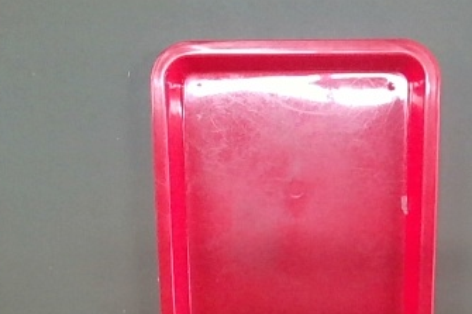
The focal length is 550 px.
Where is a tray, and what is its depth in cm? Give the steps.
Location: (296, 147)
Opposite edges: (157, 213), (434, 213)
Size in the image = 434 - 157 = 277 px
Real size ≈ 26.4 cm
Depth = focal length · real size / size in the image = 550 · 26.4 / 277 = 52.4 cm
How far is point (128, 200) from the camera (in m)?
0.548
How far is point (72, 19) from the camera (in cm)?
52.1
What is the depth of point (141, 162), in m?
0.541
